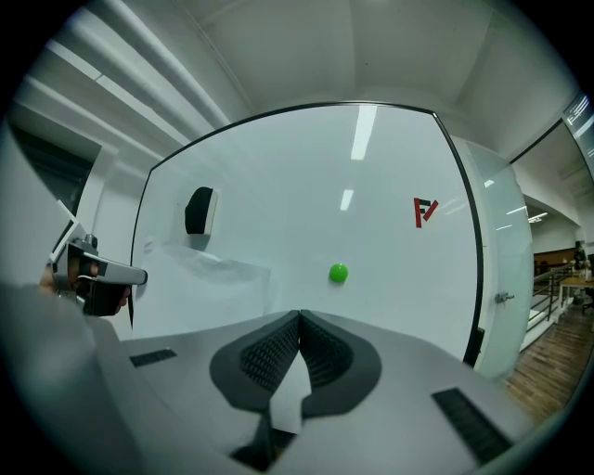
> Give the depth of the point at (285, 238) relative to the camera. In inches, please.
10.0 inches
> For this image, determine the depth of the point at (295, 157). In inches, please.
11.1 inches
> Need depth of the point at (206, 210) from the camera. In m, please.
0.279 meters
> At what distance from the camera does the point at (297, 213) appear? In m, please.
0.258 meters
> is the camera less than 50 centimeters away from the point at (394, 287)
Yep
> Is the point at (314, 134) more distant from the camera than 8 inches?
Yep
